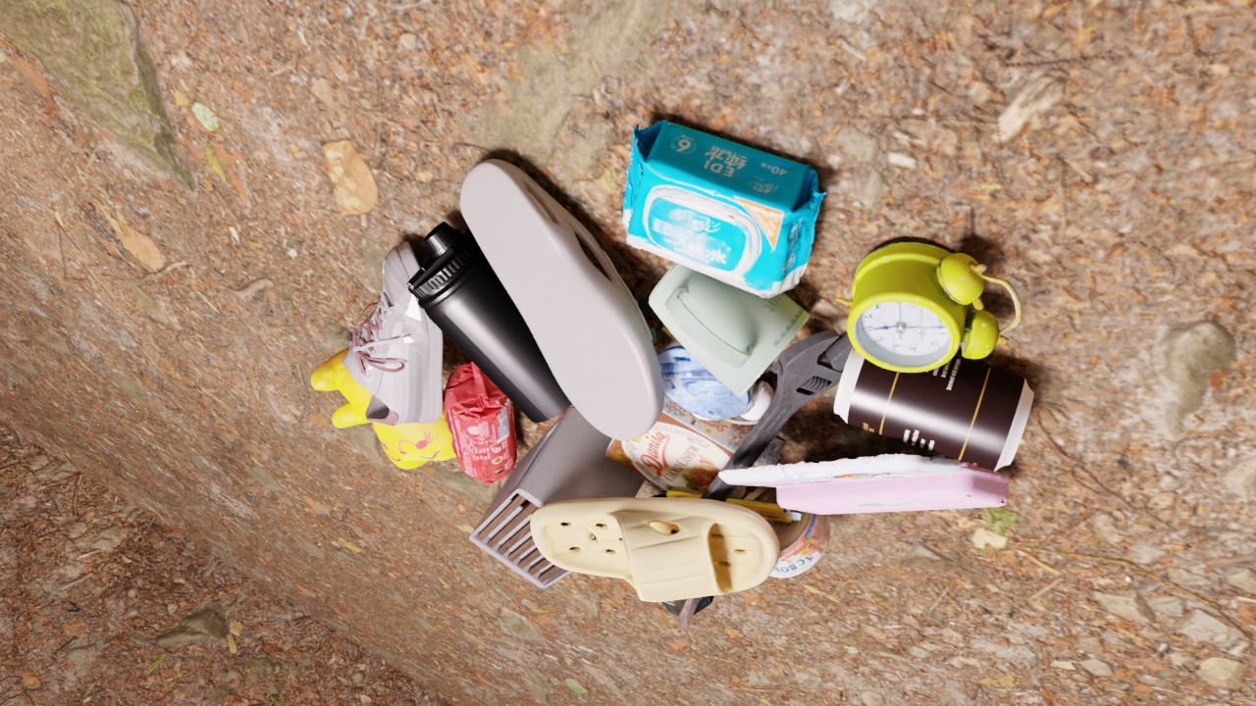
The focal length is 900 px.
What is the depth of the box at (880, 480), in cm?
75.7
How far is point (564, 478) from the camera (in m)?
1.005
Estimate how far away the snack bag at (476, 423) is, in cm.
104.0
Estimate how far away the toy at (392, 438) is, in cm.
110.7
